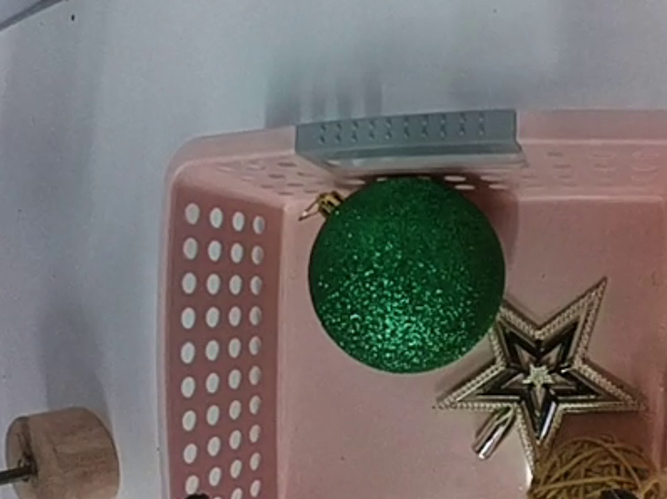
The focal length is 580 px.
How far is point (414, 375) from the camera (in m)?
0.265
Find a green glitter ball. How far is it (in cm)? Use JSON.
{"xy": [408, 267], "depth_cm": 20.5}
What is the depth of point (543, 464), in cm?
21.9
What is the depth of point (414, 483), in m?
0.261
